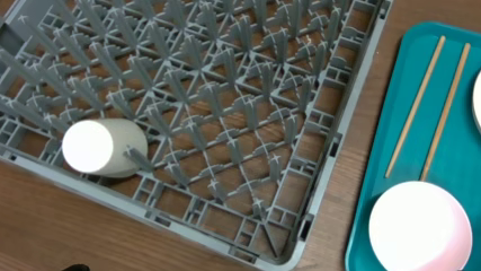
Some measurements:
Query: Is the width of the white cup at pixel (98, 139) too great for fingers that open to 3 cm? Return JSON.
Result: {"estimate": true}
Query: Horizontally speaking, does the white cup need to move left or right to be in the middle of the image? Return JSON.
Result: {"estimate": "right"}
